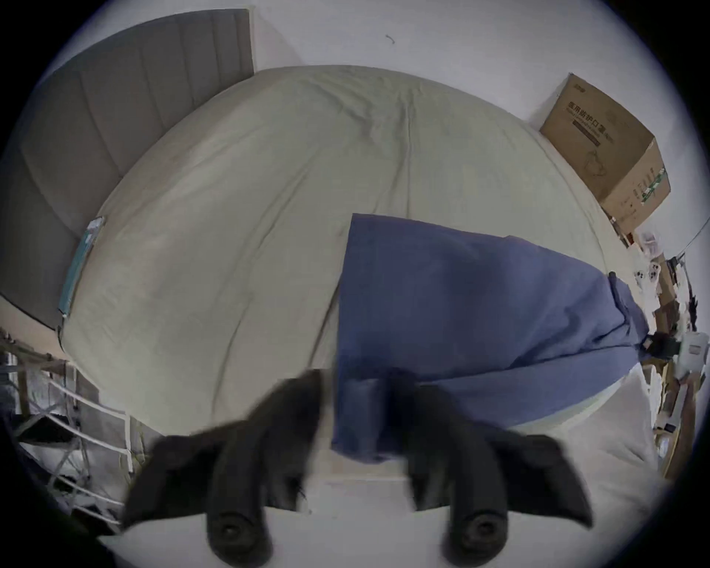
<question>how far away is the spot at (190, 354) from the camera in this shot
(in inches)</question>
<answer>5in</answer>
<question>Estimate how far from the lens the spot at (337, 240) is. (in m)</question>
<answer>0.17m</answer>
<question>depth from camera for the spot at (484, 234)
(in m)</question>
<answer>0.19m</answer>
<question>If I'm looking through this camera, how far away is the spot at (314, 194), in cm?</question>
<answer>19cm</answer>
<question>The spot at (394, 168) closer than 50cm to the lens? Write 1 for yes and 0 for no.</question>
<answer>1</answer>
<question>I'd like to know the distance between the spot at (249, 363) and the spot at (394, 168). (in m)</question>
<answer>0.24m</answer>
